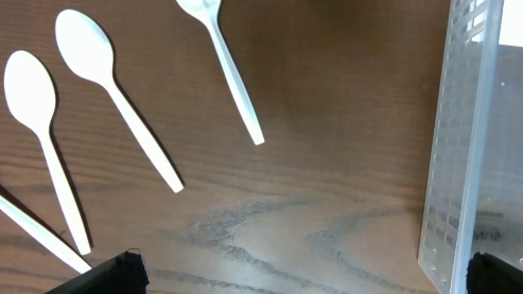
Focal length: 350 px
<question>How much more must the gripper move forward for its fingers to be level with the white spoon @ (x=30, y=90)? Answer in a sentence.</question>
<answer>That'd be 19.2 cm.</answer>
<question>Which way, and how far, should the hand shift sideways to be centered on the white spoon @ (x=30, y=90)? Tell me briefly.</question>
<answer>Around 21.5 cm left.</answer>
